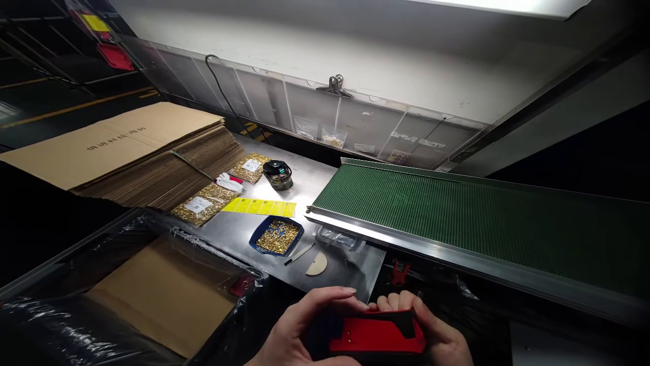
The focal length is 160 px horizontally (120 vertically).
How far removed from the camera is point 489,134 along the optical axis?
1.404 ft

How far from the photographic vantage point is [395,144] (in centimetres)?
62.5

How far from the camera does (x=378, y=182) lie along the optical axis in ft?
2.026

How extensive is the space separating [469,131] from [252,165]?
35.73 inches

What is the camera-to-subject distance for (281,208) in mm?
748

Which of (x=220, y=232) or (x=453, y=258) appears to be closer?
(x=453, y=258)

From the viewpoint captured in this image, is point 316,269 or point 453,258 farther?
point 316,269

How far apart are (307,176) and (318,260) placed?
515 millimetres

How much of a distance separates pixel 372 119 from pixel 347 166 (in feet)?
0.828

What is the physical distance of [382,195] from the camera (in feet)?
1.868

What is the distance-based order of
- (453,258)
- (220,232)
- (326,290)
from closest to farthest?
(326,290)
(453,258)
(220,232)

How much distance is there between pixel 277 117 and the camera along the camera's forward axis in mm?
746

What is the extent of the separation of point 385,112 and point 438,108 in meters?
0.142

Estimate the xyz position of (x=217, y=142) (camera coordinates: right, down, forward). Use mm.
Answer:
(-504, -234, 710)

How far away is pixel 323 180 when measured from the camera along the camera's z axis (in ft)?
2.841

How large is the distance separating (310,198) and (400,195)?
1.413ft

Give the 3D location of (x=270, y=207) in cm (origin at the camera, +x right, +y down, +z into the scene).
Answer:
(-28.3, 14.9, 74.6)

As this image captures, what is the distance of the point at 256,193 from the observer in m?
1.363

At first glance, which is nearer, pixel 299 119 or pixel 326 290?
pixel 326 290

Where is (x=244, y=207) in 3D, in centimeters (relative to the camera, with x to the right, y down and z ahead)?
(-40.2, 14.8, 74.0)

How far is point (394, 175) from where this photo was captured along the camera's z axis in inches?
24.90

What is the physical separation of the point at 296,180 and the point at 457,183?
0.704m

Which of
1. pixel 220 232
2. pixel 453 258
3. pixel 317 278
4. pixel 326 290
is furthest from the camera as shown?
pixel 220 232
